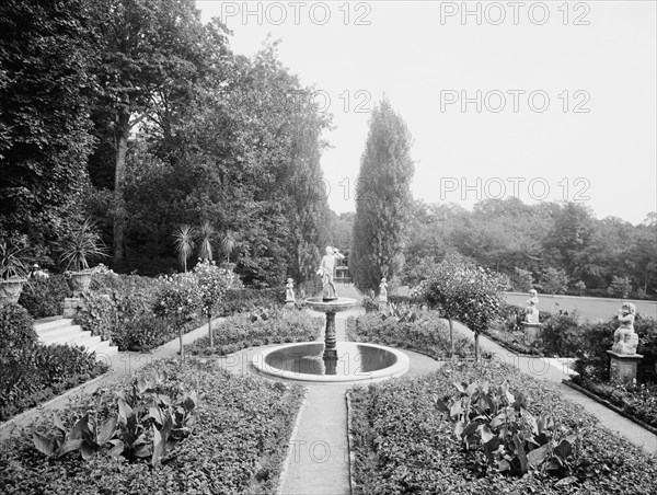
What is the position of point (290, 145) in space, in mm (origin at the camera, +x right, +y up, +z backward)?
(-2420, 6559, -27328)

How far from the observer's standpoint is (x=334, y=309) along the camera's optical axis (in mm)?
10953

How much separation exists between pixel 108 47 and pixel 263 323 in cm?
1860

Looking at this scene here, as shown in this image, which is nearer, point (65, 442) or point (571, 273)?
point (65, 442)

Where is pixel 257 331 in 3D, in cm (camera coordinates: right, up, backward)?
(-244, -290, -1475)

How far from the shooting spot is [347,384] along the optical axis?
32.0 ft

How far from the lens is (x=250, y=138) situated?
2391cm

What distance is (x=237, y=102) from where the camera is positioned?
24.2m

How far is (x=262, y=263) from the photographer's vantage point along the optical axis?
1057 inches

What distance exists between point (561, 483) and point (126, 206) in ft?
82.8

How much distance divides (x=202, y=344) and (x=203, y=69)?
18.5 metres

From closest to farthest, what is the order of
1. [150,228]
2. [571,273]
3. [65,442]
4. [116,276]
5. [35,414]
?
1. [65,442]
2. [35,414]
3. [116,276]
4. [150,228]
5. [571,273]

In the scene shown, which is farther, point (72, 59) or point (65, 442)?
point (72, 59)

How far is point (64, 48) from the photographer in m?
13.5

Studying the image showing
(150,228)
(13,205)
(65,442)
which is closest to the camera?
(65,442)

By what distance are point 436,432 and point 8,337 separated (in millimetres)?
9477

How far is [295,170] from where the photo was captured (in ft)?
91.6

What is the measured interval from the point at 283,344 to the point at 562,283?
28487 millimetres

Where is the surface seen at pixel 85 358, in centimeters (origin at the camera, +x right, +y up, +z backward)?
(-608, -279, -1070)

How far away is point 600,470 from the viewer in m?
5.04

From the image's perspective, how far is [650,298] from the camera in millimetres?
31609

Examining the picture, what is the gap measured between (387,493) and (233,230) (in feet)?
68.4

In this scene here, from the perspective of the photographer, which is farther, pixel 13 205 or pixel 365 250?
pixel 365 250
